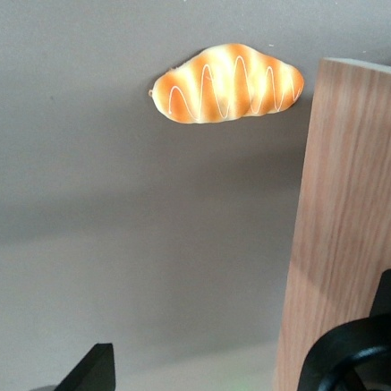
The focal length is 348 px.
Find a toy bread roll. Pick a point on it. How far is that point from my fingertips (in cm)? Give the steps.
Where the fingertips would meet: pixel (214, 331), depth: about 16.3 cm
Toy bread roll: pixel (225, 83), depth: about 28.4 cm
Ahead = object depth - fingertip depth = 28.4 - 16.3 = 12.1 cm
Right of the fingertips: about 0.1 cm
Down from the fingertips: about -16.4 cm
Straight-line distance = sqrt(ahead^2 + right^2 + down^2) = sqrt(12.1^2 + 0.1^2 + (-16.4)^2) = 20.4 cm
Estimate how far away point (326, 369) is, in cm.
12.1
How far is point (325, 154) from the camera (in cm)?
18.4
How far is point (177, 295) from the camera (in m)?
0.426
